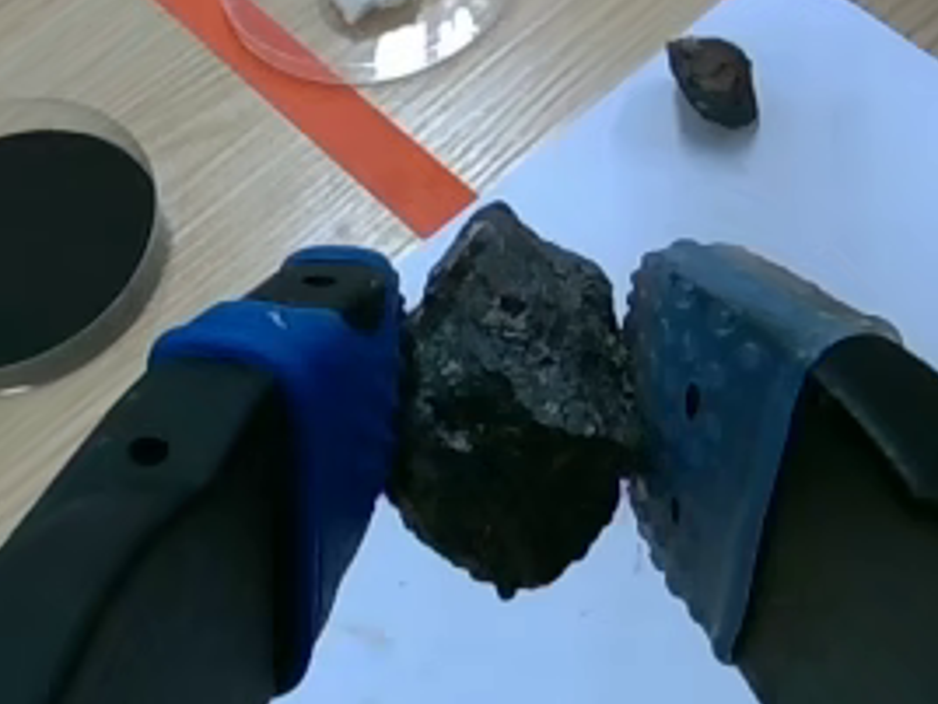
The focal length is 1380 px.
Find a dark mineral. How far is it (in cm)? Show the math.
Position in the image: (519, 439)
Endpoints: (406, 339), (621, 477)
Span in pixels = √((621 - 406)² + (477 - 339)²) = 255 px
Real span ≈ 2.5 cm
Distance = focal length × real span / span in pixels = 1380 × 2.5 / 255 = 13.5 cm
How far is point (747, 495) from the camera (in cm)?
11.7
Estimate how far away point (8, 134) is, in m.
0.388
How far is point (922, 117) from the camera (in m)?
0.359
